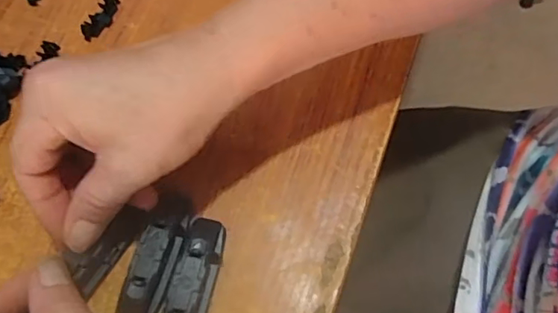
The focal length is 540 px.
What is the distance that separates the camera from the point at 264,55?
23.9cm

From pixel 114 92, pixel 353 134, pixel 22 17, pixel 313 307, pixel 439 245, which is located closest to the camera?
pixel 114 92

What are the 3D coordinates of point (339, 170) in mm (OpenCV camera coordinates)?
(35, 8, 314)

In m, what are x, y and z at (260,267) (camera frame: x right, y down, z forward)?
(-0.010, 0.061, 0.295)

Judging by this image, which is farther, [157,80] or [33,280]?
[33,280]

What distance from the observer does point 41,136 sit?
0.24 m

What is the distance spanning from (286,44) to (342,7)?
0.03m

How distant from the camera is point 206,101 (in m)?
0.24

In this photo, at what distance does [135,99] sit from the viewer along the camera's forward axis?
23.3cm

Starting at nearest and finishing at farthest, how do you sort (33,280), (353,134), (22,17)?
(33,280), (353,134), (22,17)

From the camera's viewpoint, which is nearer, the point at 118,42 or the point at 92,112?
the point at 92,112

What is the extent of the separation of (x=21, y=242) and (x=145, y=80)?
13.9 centimetres

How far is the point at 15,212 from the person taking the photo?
30.9cm

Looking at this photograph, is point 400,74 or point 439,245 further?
point 439,245

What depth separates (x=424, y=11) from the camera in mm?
272

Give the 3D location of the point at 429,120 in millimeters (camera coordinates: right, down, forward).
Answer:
(125, -30, 453)

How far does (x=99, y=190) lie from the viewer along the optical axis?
25.3 centimetres

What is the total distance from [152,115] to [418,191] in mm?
252

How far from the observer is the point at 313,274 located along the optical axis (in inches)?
11.51

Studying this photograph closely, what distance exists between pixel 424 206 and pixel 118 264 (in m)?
0.24

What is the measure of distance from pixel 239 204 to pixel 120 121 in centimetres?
9.8

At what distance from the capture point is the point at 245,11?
24.4 centimetres

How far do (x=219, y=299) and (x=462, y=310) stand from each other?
178 millimetres
